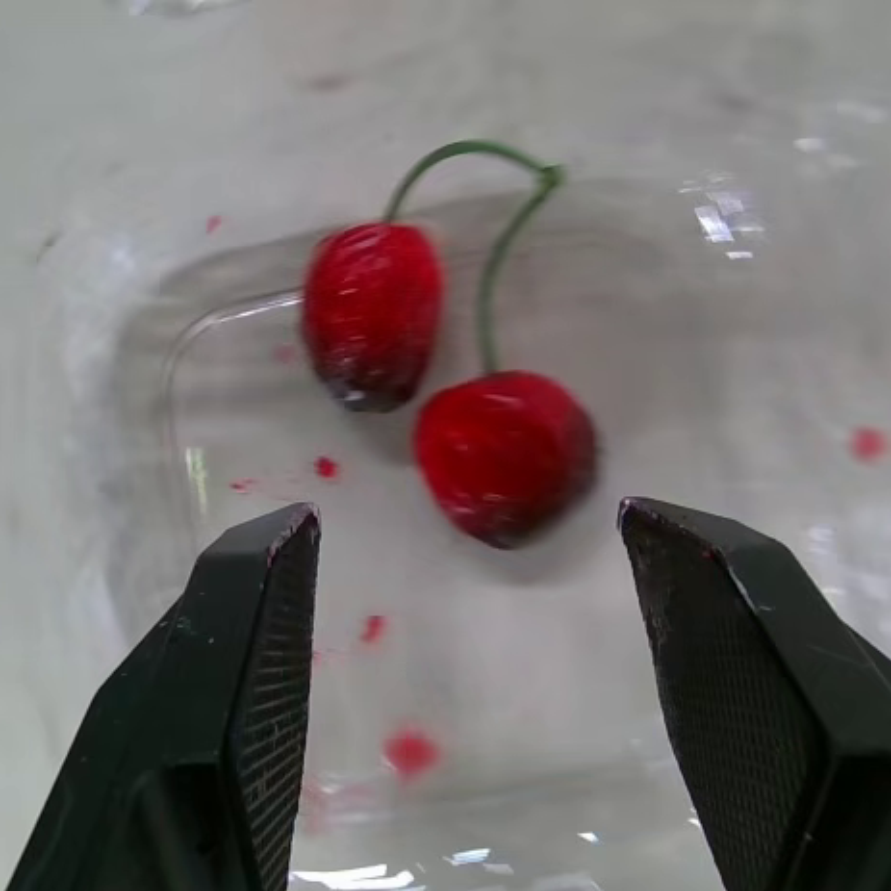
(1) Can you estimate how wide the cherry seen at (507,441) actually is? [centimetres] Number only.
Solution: 3.0
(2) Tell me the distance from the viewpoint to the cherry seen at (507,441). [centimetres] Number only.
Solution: 12.4
